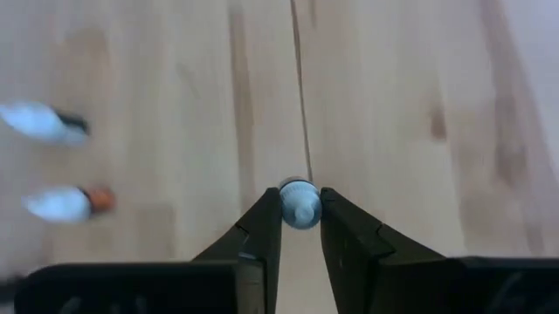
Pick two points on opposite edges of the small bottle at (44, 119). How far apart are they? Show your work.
Physical size: about 2.1 cm
Edges: (37, 139), (49, 106)
Size in pixels = sqrt((49 - 37)^2 + (139 - 106)^2) = 35 px
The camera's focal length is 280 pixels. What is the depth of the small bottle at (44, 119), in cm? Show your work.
Distance from the camera = focal length * physical size / size in pixels = 280 * 2.1 / 35 = 16.8 cm
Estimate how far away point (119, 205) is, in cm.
18.7
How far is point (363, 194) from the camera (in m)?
0.17
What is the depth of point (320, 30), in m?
0.19
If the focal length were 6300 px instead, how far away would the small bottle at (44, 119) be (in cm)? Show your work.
Distance from the camera = focal length * physical size / size in pixels = 6300 * 2.1 / 35 = 378.0 cm
